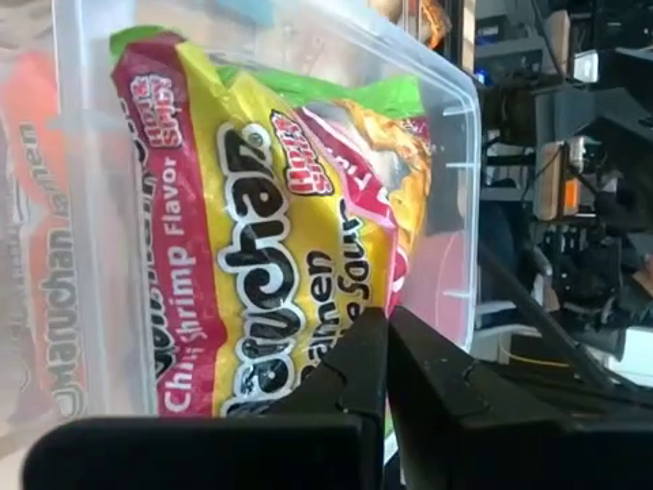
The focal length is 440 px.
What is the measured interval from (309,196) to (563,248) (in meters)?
2.26

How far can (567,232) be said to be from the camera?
202.5 cm

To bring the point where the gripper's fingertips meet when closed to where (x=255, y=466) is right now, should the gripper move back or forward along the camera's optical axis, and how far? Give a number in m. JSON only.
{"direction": "back", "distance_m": 0.073}

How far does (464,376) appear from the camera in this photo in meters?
0.07

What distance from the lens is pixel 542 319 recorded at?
1.787ft

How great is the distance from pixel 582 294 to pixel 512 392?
228.0 centimetres

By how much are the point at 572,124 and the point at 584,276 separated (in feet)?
5.80

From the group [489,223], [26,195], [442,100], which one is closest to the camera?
[26,195]

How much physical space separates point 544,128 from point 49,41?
502 millimetres

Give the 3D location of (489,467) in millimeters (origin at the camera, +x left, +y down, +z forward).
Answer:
(-18, 24, 47)

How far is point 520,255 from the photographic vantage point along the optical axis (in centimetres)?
214.8

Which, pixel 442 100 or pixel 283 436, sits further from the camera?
pixel 442 100

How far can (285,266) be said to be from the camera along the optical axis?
4.49 inches

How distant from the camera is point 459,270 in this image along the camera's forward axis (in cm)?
30.0

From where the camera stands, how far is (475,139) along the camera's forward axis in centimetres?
28.4

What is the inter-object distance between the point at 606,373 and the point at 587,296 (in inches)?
67.78

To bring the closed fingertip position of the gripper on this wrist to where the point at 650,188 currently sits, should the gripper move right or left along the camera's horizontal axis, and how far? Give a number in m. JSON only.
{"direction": "right", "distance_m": 0.180}

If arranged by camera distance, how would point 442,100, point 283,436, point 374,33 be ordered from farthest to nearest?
1. point 442,100
2. point 374,33
3. point 283,436

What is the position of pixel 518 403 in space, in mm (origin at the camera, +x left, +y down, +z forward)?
(-27, 22, 59)

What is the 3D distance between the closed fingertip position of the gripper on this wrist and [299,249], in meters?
0.03

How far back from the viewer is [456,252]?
30.0 centimetres

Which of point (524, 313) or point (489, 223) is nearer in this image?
point (524, 313)

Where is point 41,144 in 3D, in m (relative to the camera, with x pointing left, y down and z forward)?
(0.134, -0.047, 0.213)

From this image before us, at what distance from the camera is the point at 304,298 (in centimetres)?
11.6

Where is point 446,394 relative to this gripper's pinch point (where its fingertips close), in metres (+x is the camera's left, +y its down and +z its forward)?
(-0.002, 0.002, -0.046)

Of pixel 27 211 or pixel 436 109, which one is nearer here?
pixel 27 211

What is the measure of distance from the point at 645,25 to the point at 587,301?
3248 millimetres
